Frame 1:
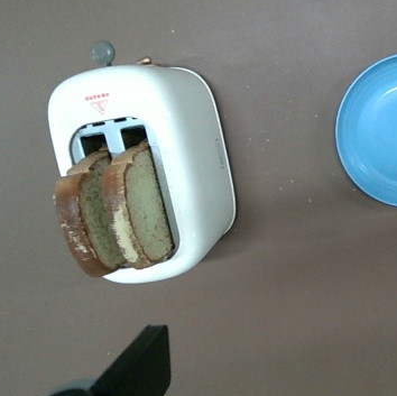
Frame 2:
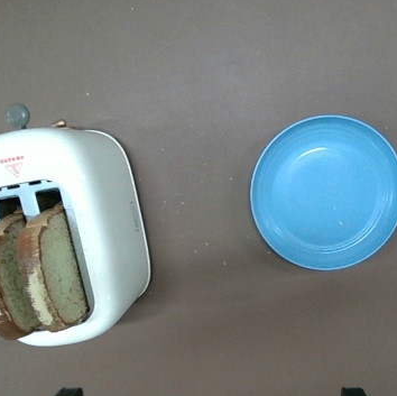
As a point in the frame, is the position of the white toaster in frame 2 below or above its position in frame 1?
below

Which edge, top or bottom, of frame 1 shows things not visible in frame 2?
bottom

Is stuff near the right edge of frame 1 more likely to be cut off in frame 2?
no

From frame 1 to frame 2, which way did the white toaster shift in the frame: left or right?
left

